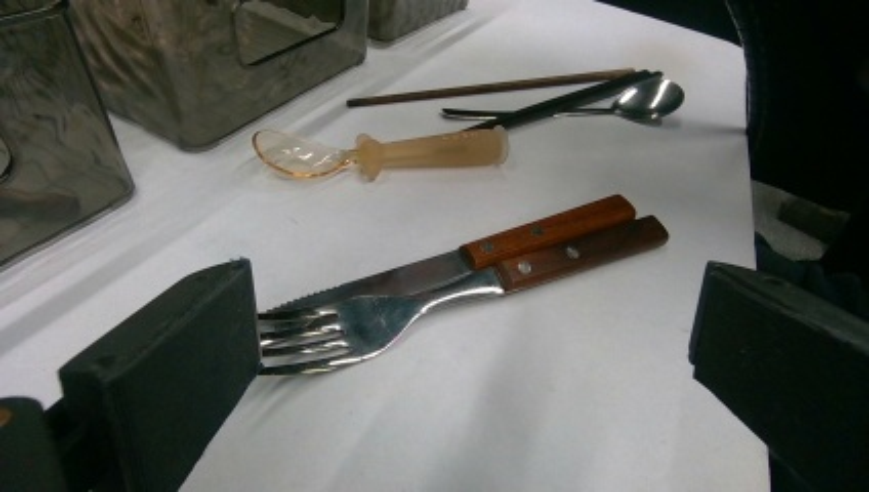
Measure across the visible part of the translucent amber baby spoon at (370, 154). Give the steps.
True size ~ 12.8 cm
Edges: (259, 155), (507, 153)
Size in pixels = sqrt((507 - 259)**2 + (155 - 153)**2) = 248 px
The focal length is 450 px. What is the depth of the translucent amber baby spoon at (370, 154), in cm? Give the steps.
Depth = focal length * true size / size in pixels = 450 * 12.8 / 248 = 23.2 cm
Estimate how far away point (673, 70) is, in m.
0.386
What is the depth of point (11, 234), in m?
0.155
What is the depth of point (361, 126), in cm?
25.4
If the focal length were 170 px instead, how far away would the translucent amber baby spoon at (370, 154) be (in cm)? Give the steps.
Depth = focal length * true size / size in pixels = 170 * 12.8 / 248 = 8.8 cm
